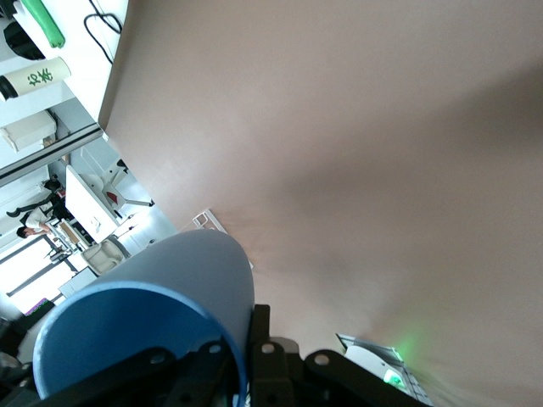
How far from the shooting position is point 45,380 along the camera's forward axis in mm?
122

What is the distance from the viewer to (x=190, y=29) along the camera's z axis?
1.877 ft

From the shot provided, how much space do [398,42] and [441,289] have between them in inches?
15.85

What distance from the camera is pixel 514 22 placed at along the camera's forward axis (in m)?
0.294

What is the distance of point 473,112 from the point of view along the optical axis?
0.359 m

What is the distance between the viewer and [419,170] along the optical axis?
1.464ft

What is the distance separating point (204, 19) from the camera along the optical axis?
1.759 feet

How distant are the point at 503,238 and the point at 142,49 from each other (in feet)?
2.474

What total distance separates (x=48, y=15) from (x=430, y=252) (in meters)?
1.118

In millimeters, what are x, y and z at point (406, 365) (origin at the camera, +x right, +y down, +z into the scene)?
(319, 384, 780)

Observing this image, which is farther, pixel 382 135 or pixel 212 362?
pixel 382 135

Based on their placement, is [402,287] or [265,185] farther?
[265,185]

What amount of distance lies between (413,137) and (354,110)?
89 millimetres

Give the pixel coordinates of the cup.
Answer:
(170, 298)

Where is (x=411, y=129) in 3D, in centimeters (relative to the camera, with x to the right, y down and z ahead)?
(17.7, -9.7, 41.8)

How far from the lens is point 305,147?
1.847 feet

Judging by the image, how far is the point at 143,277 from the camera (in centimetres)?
11.2

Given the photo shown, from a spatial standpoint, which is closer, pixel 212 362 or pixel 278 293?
pixel 212 362
